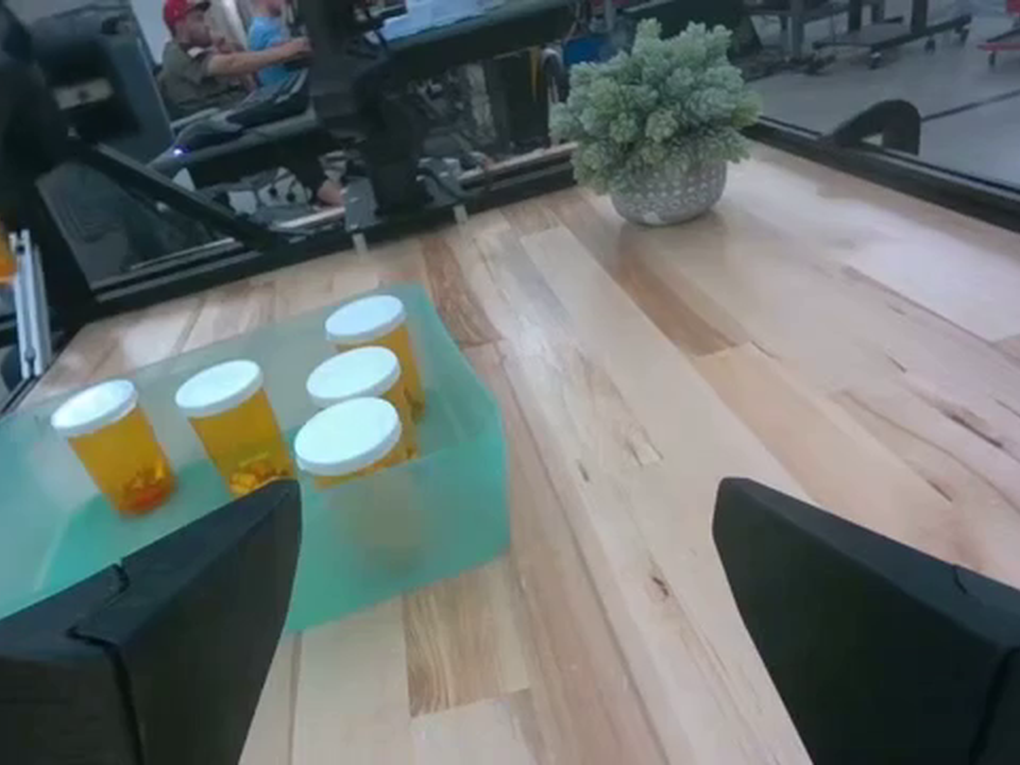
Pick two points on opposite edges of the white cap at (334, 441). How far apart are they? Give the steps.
Actual span ≈ 4.2 cm
Endpoints: (295, 455), (398, 420)
Span in pixels = sqrt((398 - 295)^2 + (455 - 420)^2) = 109 px
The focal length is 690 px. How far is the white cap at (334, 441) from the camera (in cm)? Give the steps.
Depth = focal length * actual span / span in pixels = 690 * 4.2 / 109 = 26.6 cm
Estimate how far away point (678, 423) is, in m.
0.344
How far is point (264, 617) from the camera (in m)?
0.090
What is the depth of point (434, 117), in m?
0.693
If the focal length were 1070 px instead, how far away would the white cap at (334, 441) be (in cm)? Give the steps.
Depth = focal length * actual span / span in pixels = 1070 * 4.2 / 109 = 41.2 cm
